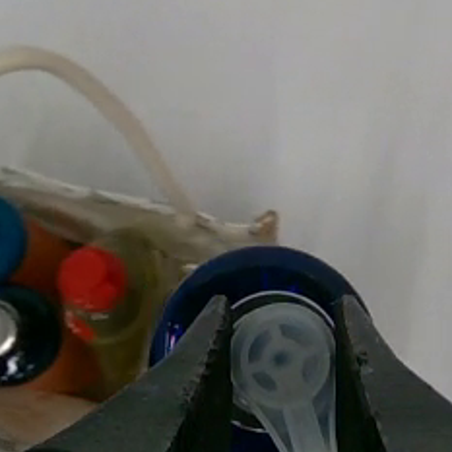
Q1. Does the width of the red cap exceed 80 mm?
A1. No.

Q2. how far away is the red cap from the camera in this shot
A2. Around 345 mm.

